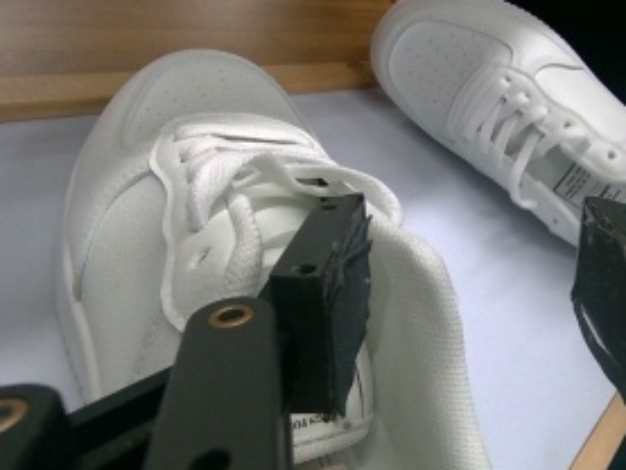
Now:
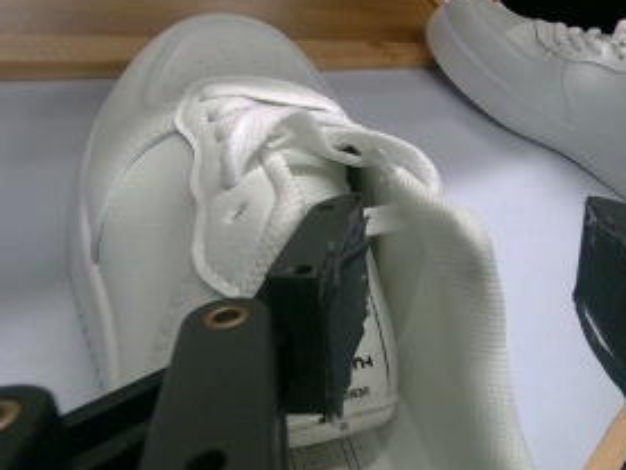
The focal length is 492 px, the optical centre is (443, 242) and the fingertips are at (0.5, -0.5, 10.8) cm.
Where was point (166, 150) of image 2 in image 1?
[141, 191]
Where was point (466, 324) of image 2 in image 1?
[427, 347]
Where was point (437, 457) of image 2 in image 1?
out of view
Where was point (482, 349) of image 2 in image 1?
[442, 370]
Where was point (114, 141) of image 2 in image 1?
[93, 182]
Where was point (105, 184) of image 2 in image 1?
[85, 224]
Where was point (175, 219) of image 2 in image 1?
[150, 260]
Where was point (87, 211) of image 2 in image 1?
[69, 251]
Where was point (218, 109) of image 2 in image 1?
[189, 149]
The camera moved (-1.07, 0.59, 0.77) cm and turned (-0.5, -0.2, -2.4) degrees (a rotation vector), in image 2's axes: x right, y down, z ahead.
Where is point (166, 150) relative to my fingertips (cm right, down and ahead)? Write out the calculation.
Match in image 1: (141, 191)
Lens distortion: small
With the camera's turn undone = (141, 191) rotated by (0.5, 0.2, 2.4) degrees = (146, 174)
Disparity in y = 174 - 150 = 24 px
Pixels from centre = 174 - 242 = -68 px
Depth = (focal length × move down - pixels from centre × move ahead) / disparity = (492 × 0.59 - (-68) × 0.77) / 24 = (290.28 - (-52.36)) / 24 = 342.64 / 24 = 14.3 cm
Right of the camera = (x - centre x) × depth / focal length = (166 - 443) × 14.3 / 492 = -8.1 cm
Down from the camera = (y - centre y) × depth / focal length = (150 - 242) × 14.3 / 492 = -2.7 cm
Offset = (right, down, depth) - fingertips = (-8.1, -2.7, 14.3) - (0.5, -0.5, 10.8) = (-8.6, -2.2, 3.5) cm
Between the fingers? no
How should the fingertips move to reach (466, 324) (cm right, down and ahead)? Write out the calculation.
Match in image 1: (427, 347)
Lens distortion: small
With the camera's turn undone = (427, 347) rotated by (0.5, 0.2, 2.4) degrees = (424, 342)
Disparity in x = 424 - 466 = -42 px
Pixels from centre = 424 - 443 = -19 px
Depth = (focal length × move right - pixels from centre × move ahead) / disparity = (492 × (-1.07) - (-19) × 0.77) / (-42) = (-526.44 - (-14.63)) / (-42) = -511.81 / (-42) = 12.2 cm
Right of the camera = (x - centre x) × depth / focal length = (466 - 443) × 12.2 / 492 = 0.6 cm
Down from the camera = (y - centre y) × depth / focal length = (324 - 242) × 12.2 / 492 = 2.0 cm
Offset = (right, down, depth) - fingertips = (0.6, 2.0, 12.2) - (0.5, -0.5, 10.8) = (0.1, 2.5, 1.4) cm
Between the fingers? no
